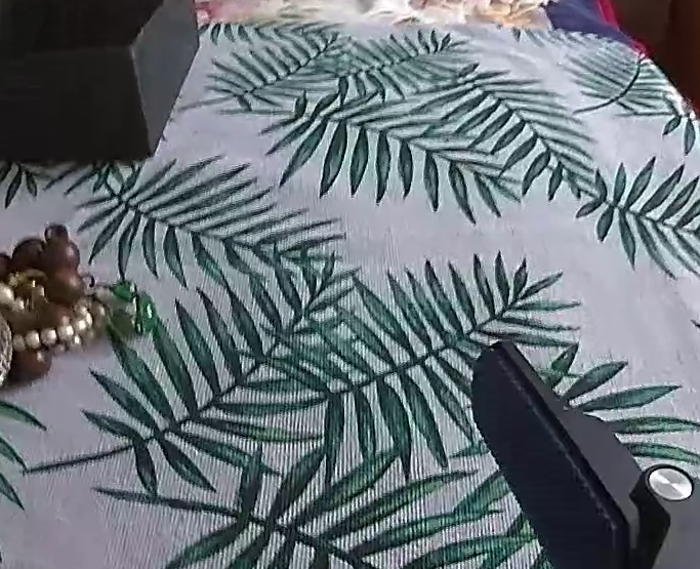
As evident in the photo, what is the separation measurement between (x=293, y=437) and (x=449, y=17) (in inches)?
45.16

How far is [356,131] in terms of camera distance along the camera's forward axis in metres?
0.30

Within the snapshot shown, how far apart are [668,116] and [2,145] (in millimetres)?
347

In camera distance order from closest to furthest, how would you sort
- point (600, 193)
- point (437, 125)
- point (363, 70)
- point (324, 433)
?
point (324, 433), point (600, 193), point (437, 125), point (363, 70)

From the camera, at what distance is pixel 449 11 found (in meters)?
1.17

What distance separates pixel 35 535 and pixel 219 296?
0.338 feet

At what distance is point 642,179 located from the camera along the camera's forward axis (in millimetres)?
272

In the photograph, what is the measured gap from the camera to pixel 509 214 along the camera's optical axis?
0.830ft

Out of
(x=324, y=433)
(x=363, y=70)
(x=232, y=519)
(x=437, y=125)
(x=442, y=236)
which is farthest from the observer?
(x=363, y=70)

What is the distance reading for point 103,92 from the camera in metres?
0.24

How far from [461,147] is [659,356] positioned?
0.446 ft

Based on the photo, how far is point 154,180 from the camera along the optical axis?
0.26 m

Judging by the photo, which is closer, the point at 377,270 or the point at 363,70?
the point at 377,270

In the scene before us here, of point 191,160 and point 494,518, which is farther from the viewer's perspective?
point 191,160

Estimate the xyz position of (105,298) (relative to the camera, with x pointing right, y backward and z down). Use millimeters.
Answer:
(-85, -211, 7)

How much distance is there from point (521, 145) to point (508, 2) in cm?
107.3

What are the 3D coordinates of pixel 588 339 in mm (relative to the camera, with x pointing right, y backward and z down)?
(83, -207, 21)

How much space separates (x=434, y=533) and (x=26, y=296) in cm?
14.7

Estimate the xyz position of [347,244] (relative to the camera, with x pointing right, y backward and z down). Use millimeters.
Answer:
(-1, -239, -15)

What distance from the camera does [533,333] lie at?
0.687 ft

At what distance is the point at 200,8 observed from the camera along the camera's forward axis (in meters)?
1.17

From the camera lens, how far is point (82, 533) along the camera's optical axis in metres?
0.15

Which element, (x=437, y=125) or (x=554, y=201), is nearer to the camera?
(x=554, y=201)
